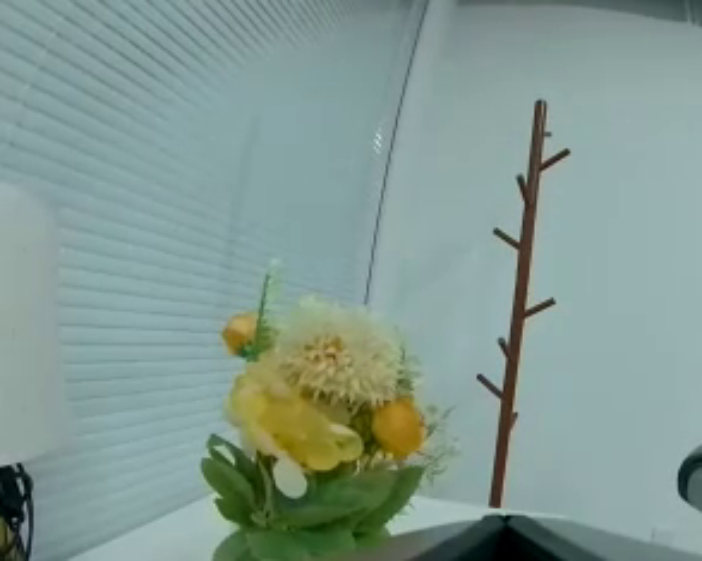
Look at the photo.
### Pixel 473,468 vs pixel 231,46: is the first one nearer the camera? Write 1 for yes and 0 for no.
0

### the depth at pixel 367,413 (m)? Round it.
0.17 m

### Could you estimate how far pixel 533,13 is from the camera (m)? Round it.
1.32 m

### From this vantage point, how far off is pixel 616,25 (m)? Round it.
1.14 m

